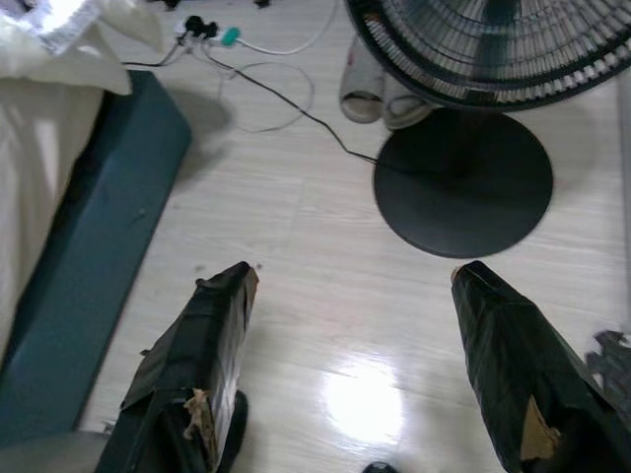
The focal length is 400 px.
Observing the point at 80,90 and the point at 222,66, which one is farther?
the point at 222,66

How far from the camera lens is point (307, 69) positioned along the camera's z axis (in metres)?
0.941

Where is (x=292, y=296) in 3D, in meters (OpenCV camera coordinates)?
(-0.046, 0.123, 0.746)

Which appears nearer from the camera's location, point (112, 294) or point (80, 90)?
point (80, 90)

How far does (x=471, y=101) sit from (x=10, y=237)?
0.595 metres

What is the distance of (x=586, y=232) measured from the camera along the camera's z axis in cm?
68.3

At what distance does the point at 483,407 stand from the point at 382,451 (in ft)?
2.046

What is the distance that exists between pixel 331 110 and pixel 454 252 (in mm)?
410

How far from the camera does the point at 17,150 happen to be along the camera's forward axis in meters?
0.519

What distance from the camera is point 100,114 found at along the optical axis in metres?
0.699

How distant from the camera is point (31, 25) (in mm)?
442

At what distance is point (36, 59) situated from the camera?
454 mm

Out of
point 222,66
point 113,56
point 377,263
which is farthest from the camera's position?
point 222,66

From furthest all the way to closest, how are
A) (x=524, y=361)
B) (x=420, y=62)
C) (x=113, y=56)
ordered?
(x=113, y=56)
(x=420, y=62)
(x=524, y=361)

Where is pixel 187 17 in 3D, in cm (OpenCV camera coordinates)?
(-35.8, -59.0, 110.4)

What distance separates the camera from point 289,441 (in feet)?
2.143

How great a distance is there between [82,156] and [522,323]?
74.1 cm

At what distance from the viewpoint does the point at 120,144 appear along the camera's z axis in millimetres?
697

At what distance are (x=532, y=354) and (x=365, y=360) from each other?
2.107 feet

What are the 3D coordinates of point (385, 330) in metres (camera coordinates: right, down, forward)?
(0.118, 0.173, 0.689)

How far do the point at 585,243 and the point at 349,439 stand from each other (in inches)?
20.09

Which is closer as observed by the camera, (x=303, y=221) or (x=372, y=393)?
(x=372, y=393)

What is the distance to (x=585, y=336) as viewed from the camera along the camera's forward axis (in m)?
0.621
